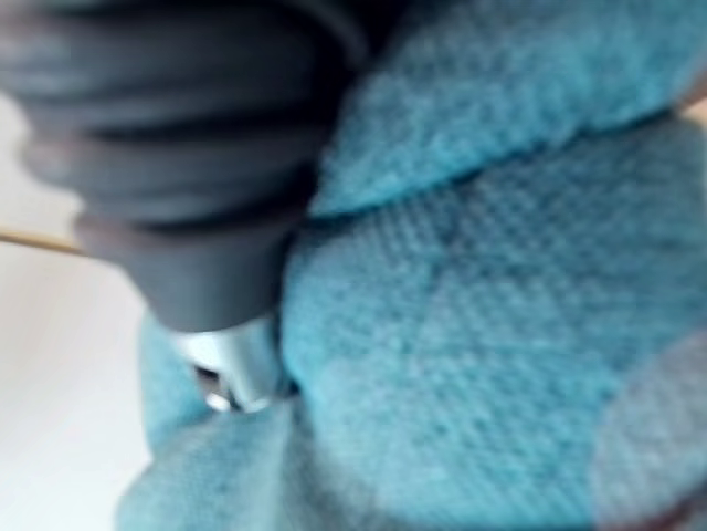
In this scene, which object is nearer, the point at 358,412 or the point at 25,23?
the point at 25,23

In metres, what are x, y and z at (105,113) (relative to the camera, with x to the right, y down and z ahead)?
(-0.035, -0.024, 0.048)

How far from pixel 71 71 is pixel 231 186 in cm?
2.5

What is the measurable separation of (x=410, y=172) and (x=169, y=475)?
10.0 centimetres

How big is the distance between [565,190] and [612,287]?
0.016 meters

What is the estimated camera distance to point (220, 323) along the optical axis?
0.233ft

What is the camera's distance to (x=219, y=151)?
0.052 metres

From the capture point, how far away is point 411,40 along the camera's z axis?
1.97 inches

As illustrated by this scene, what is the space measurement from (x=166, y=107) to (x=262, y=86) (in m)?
0.014

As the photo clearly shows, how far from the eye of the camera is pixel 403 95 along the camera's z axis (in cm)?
5.2

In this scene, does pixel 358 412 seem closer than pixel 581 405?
No

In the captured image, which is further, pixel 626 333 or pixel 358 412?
pixel 358 412

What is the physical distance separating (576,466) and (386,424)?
0.100 ft

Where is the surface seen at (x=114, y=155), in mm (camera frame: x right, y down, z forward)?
(-35, -19, 50)

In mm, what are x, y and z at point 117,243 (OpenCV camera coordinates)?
(-42, -6, 61)

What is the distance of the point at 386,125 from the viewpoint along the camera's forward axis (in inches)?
2.14

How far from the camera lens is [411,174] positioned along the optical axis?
2.20 inches

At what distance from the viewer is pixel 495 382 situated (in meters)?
0.051

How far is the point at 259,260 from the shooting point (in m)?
0.065

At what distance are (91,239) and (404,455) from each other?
72mm

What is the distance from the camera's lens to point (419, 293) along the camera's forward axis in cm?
5.7
